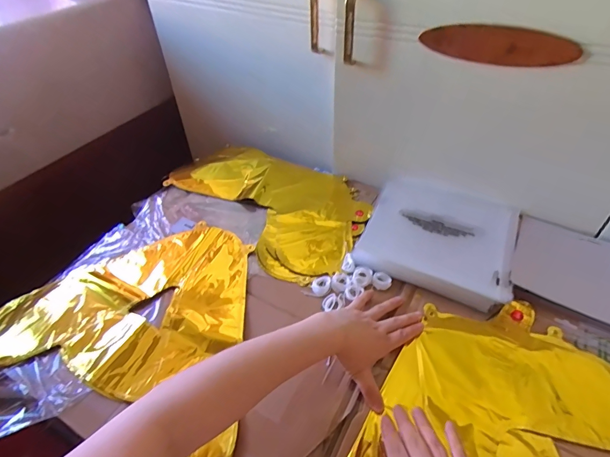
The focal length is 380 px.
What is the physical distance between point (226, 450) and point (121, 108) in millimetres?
1148

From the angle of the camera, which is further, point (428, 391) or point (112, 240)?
point (112, 240)

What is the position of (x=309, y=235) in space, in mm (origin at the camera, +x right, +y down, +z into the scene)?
(7, 12, 632)

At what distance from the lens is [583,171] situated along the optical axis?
614mm

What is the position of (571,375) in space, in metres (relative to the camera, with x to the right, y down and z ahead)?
(0.319, 0.177, 0.459)

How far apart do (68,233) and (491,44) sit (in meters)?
1.040

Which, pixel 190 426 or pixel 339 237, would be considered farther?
pixel 339 237

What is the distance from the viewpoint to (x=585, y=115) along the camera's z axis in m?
0.599

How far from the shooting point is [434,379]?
46.6 cm

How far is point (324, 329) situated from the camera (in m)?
0.409

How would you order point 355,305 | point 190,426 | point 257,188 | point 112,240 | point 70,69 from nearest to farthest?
1. point 190,426
2. point 355,305
3. point 112,240
4. point 257,188
5. point 70,69

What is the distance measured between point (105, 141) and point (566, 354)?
104.3 centimetres

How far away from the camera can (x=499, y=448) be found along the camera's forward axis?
411 mm

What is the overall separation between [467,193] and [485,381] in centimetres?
33.1

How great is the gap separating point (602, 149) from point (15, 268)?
127.0 centimetres

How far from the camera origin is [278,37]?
3.967 feet

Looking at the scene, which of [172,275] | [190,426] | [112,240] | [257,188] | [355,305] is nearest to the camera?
[190,426]

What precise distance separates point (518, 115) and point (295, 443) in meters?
0.592

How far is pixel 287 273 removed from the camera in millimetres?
584

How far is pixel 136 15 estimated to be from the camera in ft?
3.348

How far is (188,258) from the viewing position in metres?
0.607

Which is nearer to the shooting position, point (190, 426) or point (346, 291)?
point (190, 426)

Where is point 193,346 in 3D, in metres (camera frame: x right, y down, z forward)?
(-0.148, 0.157, 0.500)
